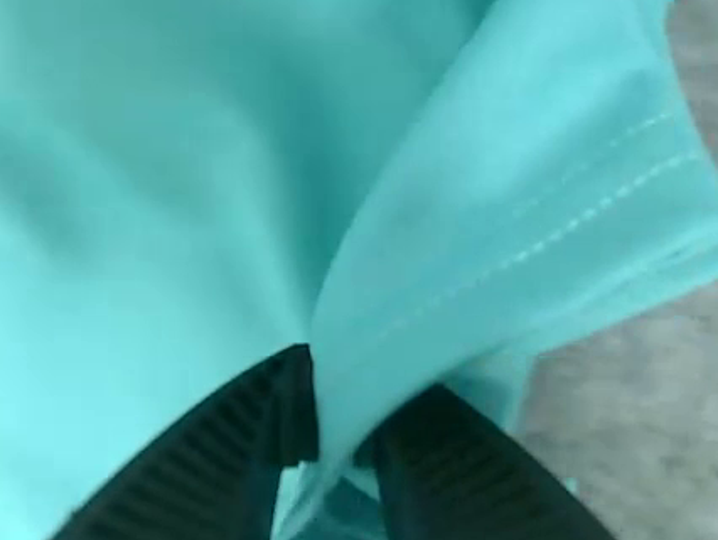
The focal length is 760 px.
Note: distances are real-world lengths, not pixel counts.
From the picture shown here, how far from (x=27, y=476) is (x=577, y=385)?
0.130 m

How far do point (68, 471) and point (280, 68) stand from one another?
10.5 cm

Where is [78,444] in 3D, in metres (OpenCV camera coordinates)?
(-0.063, 0.039, 0.174)

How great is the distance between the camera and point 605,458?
0.545 feet

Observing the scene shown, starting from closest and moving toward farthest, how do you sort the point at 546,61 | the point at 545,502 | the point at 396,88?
the point at 545,502, the point at 546,61, the point at 396,88

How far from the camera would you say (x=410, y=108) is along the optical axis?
140 millimetres

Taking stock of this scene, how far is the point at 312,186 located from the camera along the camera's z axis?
14.8cm

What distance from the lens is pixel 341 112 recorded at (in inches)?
5.65

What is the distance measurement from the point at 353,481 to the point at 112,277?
0.070 meters

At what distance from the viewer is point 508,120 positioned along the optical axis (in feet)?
0.386

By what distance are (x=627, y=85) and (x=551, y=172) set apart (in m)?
0.018

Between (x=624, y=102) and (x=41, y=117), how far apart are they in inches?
4.40

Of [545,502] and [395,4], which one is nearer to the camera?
[545,502]

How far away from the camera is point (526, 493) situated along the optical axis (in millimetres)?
94

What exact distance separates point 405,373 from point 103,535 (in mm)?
48

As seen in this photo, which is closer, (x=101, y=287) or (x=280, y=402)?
(x=280, y=402)

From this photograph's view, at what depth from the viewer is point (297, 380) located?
0.123m

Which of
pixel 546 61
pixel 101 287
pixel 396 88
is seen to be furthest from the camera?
pixel 101 287

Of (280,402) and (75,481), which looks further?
(75,481)

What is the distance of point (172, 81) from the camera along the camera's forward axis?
148mm

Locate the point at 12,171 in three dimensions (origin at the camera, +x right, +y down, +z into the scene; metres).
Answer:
(-0.071, -0.020, 0.157)

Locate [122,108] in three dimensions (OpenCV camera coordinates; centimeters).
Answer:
(-4.7, -3.2, 15.2)

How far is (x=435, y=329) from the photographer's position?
11.9 centimetres
